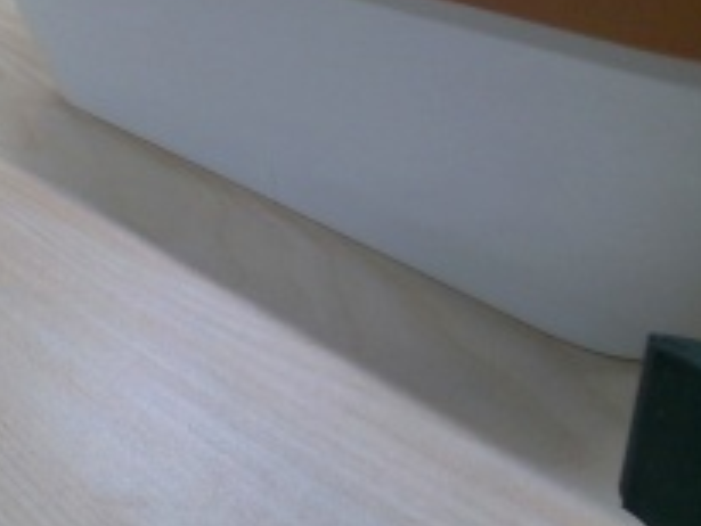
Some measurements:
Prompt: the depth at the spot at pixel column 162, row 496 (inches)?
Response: Approximately 6.5in

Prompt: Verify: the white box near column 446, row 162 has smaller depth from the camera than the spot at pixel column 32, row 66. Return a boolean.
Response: True

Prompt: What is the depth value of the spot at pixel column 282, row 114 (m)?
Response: Approximately 0.192m

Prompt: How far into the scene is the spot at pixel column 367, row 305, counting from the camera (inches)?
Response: Approximately 7.9in

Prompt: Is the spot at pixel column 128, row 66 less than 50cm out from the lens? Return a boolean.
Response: True

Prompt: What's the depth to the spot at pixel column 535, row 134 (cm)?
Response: Approximately 15.0cm

